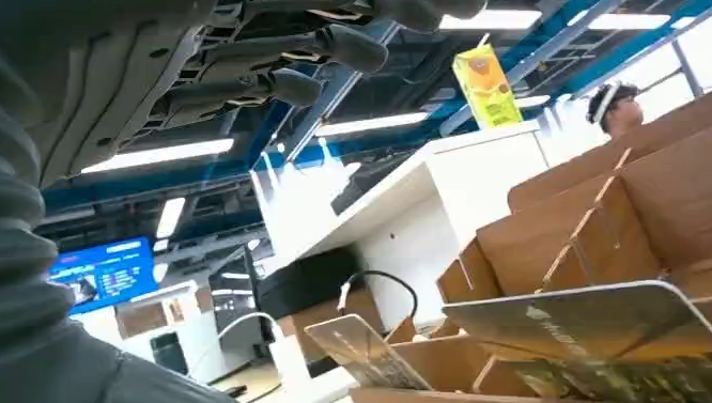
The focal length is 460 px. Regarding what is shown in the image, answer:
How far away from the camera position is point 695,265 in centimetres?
20.0

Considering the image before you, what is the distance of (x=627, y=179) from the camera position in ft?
0.716

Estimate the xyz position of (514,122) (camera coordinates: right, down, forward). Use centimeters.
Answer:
(22.2, -11.0, 63.8)

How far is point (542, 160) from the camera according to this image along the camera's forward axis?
61.9 cm

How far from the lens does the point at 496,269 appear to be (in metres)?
0.286

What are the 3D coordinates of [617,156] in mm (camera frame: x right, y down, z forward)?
(139, -24, 239)

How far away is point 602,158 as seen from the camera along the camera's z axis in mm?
245

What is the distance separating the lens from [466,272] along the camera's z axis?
284 millimetres

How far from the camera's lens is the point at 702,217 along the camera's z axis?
7.71 inches

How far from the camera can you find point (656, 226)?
0.694 ft

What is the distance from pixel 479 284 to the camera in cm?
28.4
